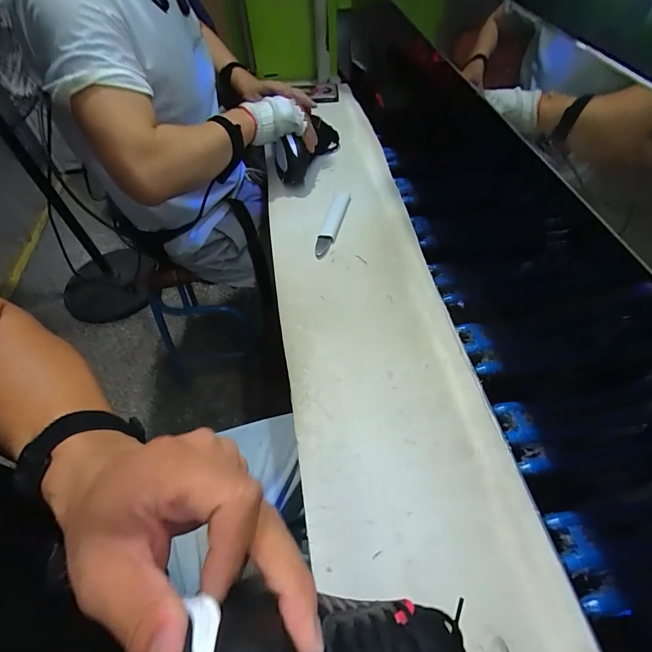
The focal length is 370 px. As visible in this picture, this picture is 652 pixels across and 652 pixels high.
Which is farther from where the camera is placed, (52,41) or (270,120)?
(270,120)

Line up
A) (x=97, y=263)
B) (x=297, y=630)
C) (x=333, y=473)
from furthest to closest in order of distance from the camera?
(x=97, y=263)
(x=333, y=473)
(x=297, y=630)

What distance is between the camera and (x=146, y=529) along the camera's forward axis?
0.544ft

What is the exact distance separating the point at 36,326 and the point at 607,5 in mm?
1136

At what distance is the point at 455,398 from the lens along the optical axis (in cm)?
44.9

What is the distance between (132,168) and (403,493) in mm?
542

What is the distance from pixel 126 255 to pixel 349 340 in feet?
4.667

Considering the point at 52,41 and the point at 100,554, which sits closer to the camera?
the point at 100,554

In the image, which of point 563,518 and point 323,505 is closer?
point 323,505

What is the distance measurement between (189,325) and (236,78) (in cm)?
87.6

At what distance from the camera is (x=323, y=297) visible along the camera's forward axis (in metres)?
0.547

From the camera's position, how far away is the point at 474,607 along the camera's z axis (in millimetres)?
328

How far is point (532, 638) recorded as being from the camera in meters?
0.315

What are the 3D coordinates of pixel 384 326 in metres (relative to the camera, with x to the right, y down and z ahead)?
(0.080, 0.000, 0.512)

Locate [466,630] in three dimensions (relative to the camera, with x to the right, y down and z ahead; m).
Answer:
(0.120, 0.261, 0.318)

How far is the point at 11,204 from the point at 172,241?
4.114 ft

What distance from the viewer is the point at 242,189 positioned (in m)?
0.903

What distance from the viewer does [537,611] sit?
326 millimetres

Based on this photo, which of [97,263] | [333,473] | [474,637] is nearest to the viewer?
[474,637]

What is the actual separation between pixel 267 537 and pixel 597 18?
1.109 m

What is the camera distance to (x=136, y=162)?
0.511 meters

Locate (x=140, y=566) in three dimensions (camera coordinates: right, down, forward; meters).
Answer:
(-0.080, 0.104, 0.160)

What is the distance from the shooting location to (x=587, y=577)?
0.394 m
